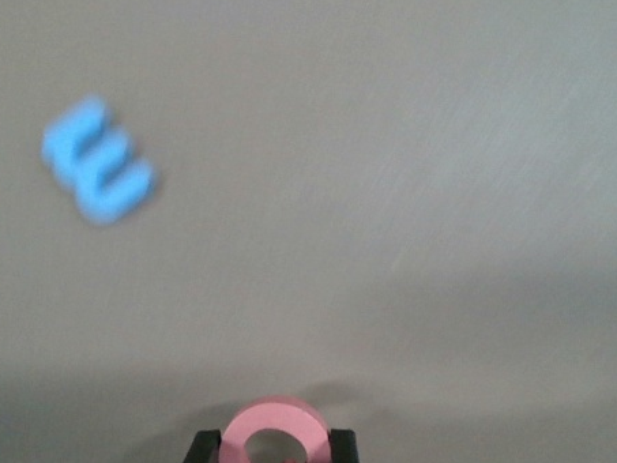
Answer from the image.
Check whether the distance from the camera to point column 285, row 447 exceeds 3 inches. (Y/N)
Y
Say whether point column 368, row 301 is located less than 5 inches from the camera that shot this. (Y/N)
N
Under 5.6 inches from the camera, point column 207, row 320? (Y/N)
N
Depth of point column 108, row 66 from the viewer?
7.8 inches
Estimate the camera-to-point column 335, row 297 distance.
7.6 inches
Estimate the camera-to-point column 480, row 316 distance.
7.6 inches
